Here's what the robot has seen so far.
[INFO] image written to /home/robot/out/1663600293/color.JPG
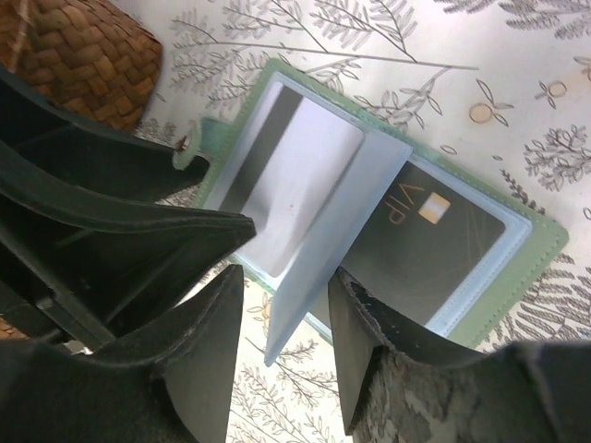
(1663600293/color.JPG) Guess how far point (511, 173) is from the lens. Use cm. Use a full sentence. The image puts point (511, 173) at a depth of 16.5 centimeters.
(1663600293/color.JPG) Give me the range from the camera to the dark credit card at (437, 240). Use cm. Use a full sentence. From the lens, the dark credit card at (437, 240) is about 17.4 centimeters away.
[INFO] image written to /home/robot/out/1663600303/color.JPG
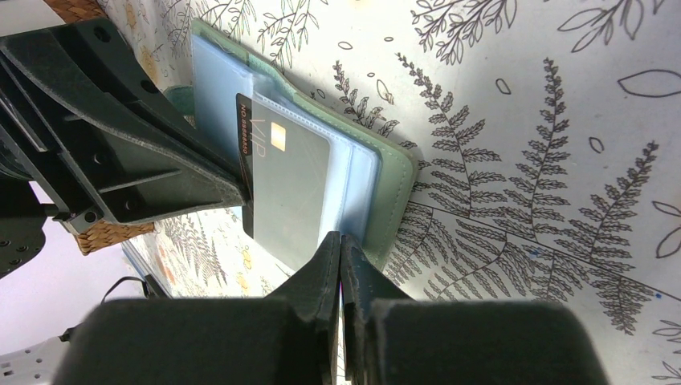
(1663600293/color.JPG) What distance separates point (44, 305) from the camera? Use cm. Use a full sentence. The distance from the camera to point (44, 305) is 12.8 centimeters.
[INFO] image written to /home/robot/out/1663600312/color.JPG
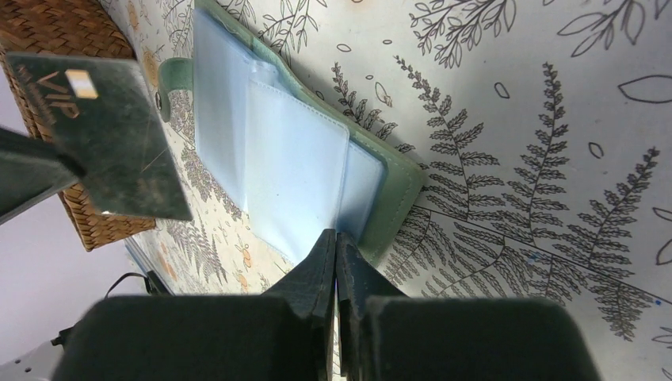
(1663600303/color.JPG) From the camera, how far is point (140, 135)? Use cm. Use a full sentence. Along the camera's viewing axis, point (140, 135) is 16.6 centimeters out.
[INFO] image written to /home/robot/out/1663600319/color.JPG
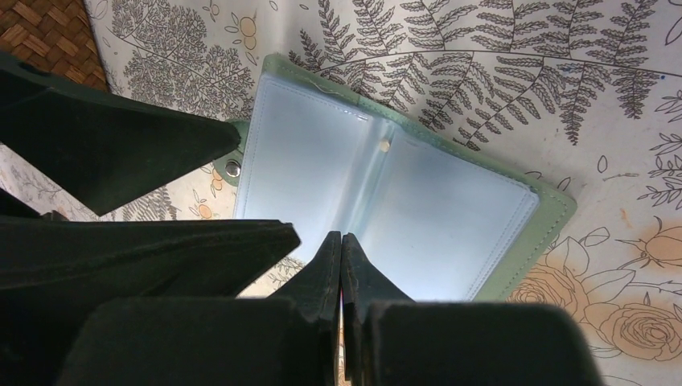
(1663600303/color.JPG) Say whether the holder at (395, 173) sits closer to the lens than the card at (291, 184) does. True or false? true
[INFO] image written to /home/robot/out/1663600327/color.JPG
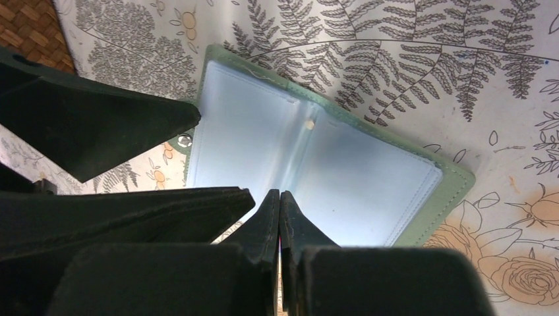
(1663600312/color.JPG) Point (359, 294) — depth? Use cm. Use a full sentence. The camera's distance to point (359, 294) comes out to 7.8 centimeters.
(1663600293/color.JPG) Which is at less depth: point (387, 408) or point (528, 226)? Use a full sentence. Weighing point (387, 408) against point (528, 226) for camera distance, the nearer is point (387, 408).
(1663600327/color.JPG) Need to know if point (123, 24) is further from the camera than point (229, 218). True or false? true
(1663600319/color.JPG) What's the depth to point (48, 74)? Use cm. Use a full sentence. In camera coordinates, point (48, 74) has a depth of 12.9 centimeters.
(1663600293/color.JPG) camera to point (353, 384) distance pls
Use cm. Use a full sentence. Relative to the camera, point (353, 384) sits at a depth of 9.3 centimeters.
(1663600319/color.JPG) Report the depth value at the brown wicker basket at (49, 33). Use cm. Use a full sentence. The depth of the brown wicker basket at (49, 33) is 22.4 centimeters.
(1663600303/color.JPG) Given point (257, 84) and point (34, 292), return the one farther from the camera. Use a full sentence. Ranking point (257, 84) and point (34, 292) by depth, the farther comes out as point (34, 292).
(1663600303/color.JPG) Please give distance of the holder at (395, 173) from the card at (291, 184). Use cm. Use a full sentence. The Euclidean distance from the holder at (395, 173) to the card at (291, 184) measures 5.5 centimeters.
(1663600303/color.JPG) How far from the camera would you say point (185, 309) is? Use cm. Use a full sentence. Point (185, 309) lies at roughly 3.3 centimeters from the camera.
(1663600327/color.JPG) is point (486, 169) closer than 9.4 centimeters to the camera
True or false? false
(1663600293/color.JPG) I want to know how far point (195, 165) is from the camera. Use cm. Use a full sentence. Point (195, 165) is at a depth of 22.1 centimeters.
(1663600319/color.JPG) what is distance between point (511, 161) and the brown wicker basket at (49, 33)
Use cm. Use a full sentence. A string stretched from point (511, 161) to the brown wicker basket at (49, 33) would measure 28.8 centimeters.
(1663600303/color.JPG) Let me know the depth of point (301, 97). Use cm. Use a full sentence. Point (301, 97) lies at roughly 13.9 centimeters from the camera.
